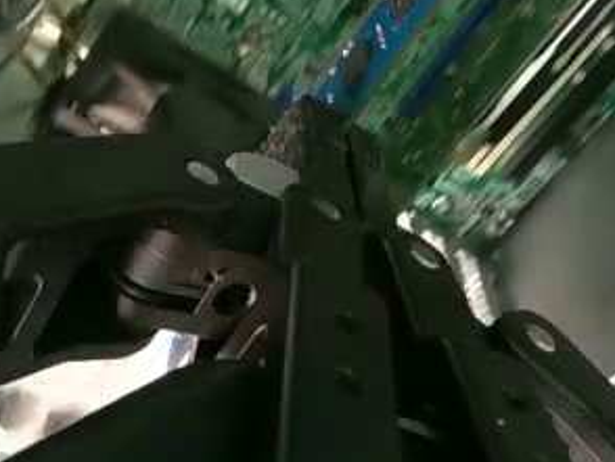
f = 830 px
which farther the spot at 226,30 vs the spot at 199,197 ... The spot at 226,30
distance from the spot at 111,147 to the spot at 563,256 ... 289 mm
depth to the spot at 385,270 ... 125 mm
